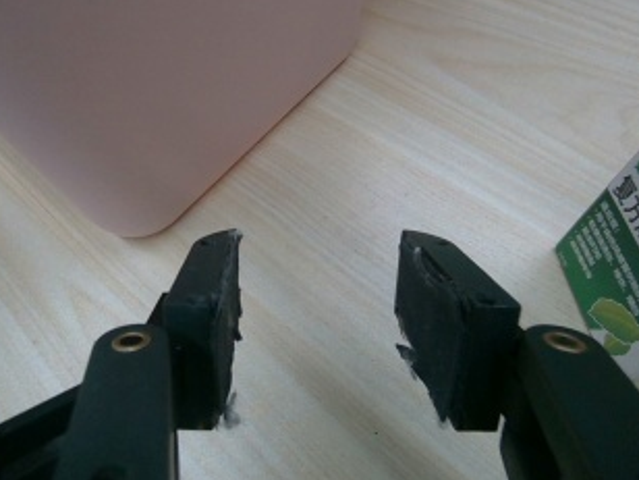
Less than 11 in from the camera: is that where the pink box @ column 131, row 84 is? yes
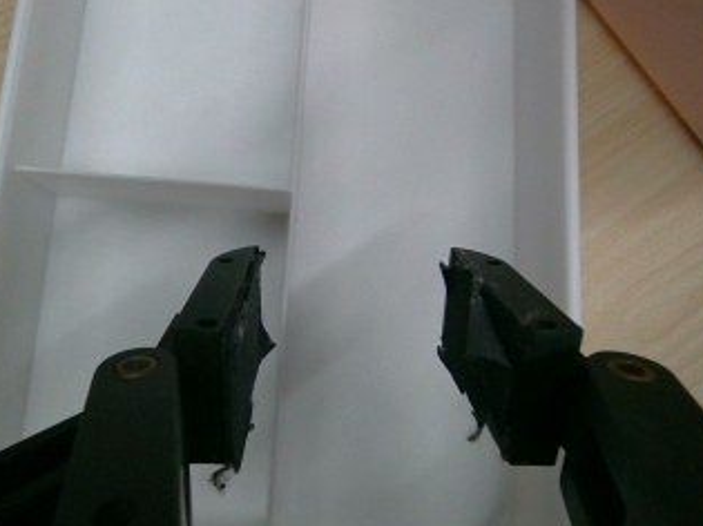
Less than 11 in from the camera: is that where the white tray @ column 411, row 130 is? yes
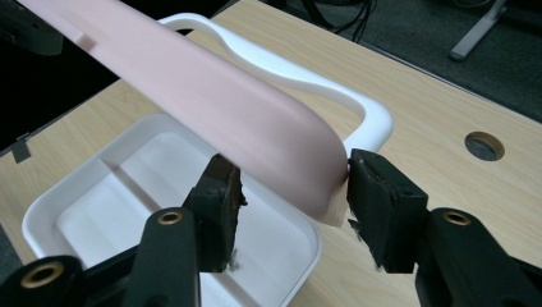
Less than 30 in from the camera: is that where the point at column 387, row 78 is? yes
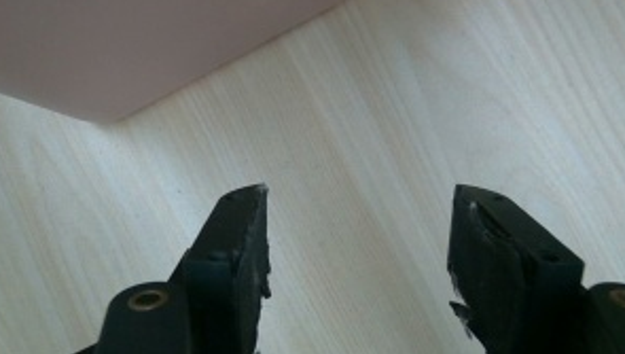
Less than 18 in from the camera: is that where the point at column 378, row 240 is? yes
